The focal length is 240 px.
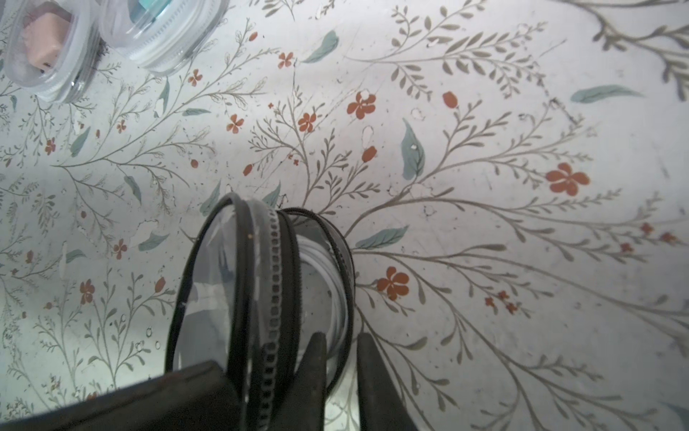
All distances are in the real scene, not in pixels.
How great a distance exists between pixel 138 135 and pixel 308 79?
0.528 feet

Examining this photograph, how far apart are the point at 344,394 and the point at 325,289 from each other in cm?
4.9

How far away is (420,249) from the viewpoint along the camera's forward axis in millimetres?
121

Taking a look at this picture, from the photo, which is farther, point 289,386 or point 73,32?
point 73,32

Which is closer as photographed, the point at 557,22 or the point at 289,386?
the point at 289,386

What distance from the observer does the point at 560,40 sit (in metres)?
0.116

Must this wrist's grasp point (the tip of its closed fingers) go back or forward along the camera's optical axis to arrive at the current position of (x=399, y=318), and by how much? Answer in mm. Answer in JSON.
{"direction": "forward", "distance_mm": 24}

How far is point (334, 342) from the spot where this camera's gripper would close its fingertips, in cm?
2.8

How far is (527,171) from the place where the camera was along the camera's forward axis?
11.2 cm

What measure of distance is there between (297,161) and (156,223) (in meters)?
0.123

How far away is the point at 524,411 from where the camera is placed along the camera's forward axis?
0.325 feet

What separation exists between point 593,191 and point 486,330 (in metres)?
0.072

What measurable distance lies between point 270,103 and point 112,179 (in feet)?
0.530

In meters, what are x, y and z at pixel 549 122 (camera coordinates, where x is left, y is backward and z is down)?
(-0.098, -0.112, -0.039)

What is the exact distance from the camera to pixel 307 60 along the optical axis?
16.2 centimetres

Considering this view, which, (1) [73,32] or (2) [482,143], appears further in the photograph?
(1) [73,32]

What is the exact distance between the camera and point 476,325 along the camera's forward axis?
0.109 m

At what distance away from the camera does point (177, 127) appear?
0.193 m

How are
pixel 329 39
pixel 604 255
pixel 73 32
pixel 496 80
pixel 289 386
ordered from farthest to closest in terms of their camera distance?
pixel 73 32, pixel 329 39, pixel 496 80, pixel 604 255, pixel 289 386

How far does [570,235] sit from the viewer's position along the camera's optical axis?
10.3 cm

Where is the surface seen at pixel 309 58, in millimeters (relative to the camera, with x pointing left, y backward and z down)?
(21, -162, -96)

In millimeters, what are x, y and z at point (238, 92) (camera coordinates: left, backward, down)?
(76, -177, -82)

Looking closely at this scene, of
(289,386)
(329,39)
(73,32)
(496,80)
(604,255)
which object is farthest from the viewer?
(73,32)

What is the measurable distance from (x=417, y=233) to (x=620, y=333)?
83 mm

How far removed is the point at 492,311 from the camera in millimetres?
108

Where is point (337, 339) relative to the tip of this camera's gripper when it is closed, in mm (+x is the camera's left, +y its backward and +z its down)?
(2, -25, 9)

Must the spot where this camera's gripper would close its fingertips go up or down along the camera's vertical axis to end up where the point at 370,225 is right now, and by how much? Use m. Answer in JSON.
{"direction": "up", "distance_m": 0.043}
